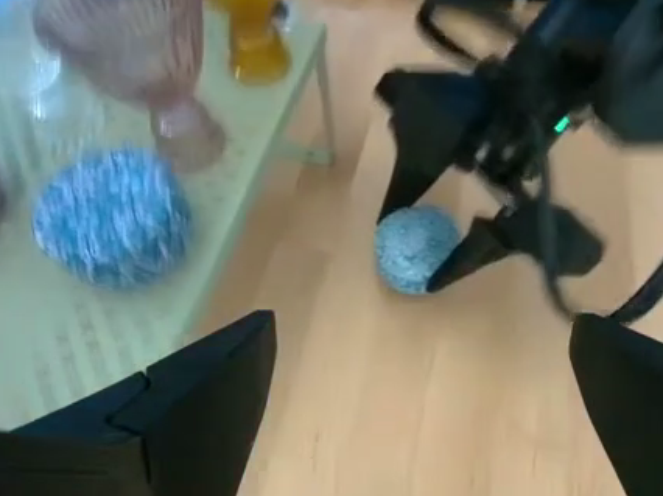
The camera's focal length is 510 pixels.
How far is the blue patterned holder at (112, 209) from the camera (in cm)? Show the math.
Real size ≈ 6.2 cm
Edge pixels: (112, 151), (112, 288)
Apparent size = 288 − 151 = 137 px
Distance = focal length × real size ÷ apparent size = 510 × 6.2 ÷ 137 = 23.1 cm
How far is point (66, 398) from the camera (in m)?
0.208
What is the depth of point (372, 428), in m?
0.332
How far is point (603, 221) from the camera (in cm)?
41.1
